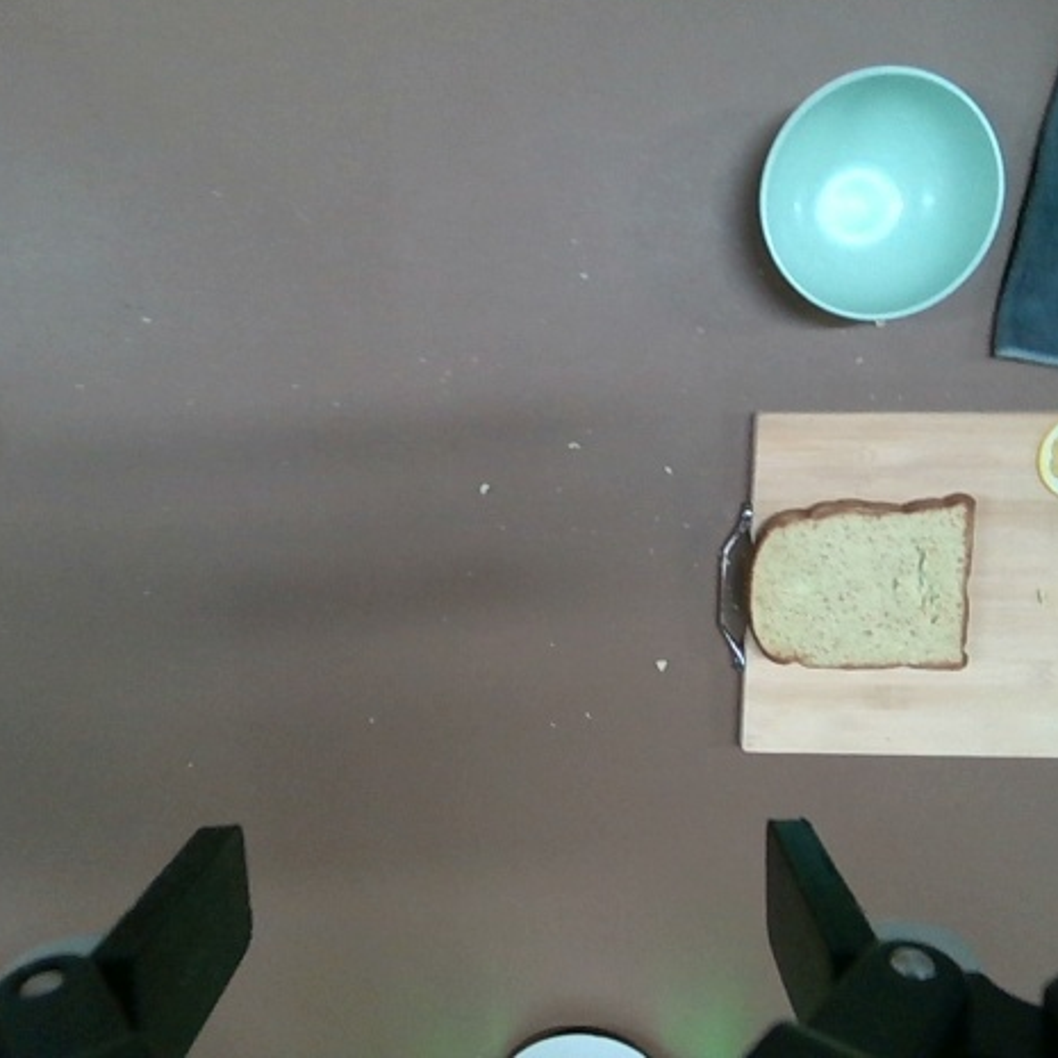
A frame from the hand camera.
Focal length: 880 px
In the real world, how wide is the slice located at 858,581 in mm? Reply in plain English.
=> Something like 145 mm.
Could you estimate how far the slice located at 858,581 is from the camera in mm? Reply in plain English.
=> 580 mm from the camera.
